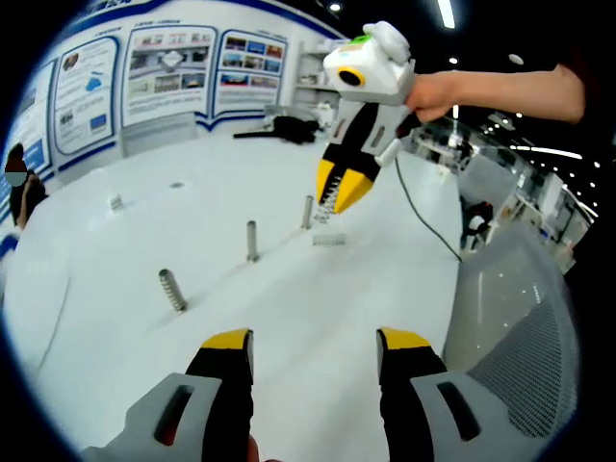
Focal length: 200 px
**Question:** In this image, which is closer: the spot at pixel <449, 276> or the spot at pixel <294, 318>?
**Answer:** spot at pixel <294, 318>

**Question:** In this image, which is closer: the spot at pixel <234, 236> or the spot at pixel <342, 128>?
**Answer:** spot at pixel <342, 128>

**Question:** In this image, which is closer: the spot at pixel <339, 255> or the spot at pixel <245, 176>?
**Answer:** spot at pixel <339, 255>

**Question:** Please determine how far apart the spot at pixel <449, 276> and the spot at pixel <294, 318> are. (Unit: millimeters) Leave out the unit.
**Answer:** 275

